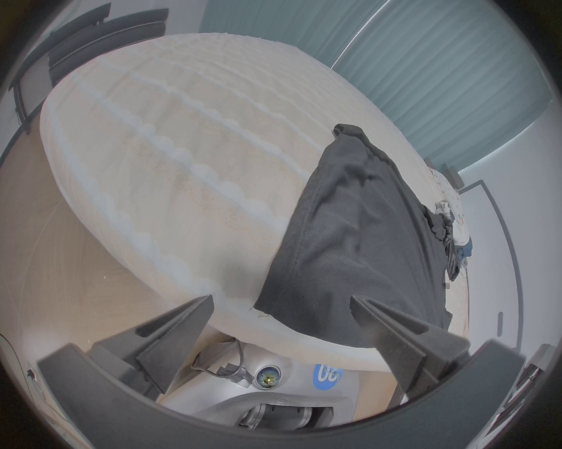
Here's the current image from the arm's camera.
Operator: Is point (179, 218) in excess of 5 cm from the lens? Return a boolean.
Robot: True
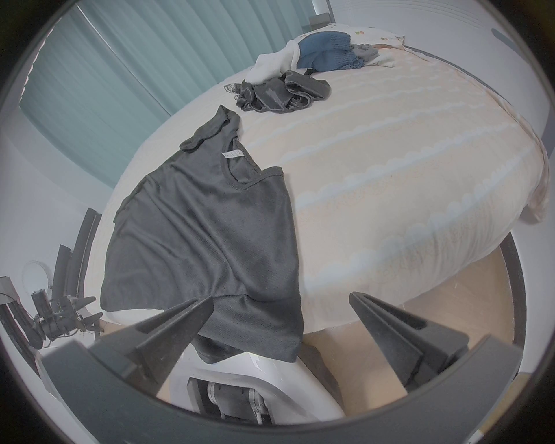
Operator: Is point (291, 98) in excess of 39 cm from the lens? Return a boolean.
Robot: False
